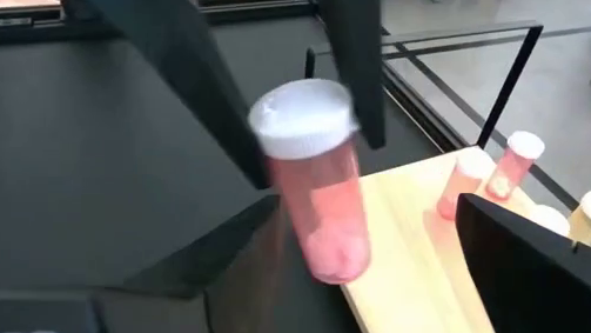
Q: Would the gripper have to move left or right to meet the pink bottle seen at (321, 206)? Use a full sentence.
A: For alignment with the pink bottle seen at (321, 206), the direction of travel is left.
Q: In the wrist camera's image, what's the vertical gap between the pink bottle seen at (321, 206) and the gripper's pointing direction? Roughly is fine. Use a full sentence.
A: The up/down move of the end effector in its own frame that lines it up with the pink bottle seen at (321, 206) is 5 millimeters up.
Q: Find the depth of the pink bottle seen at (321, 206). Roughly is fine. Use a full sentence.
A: The distance between the camera and the pink bottle seen at (321, 206) comes out to 100 millimeters.
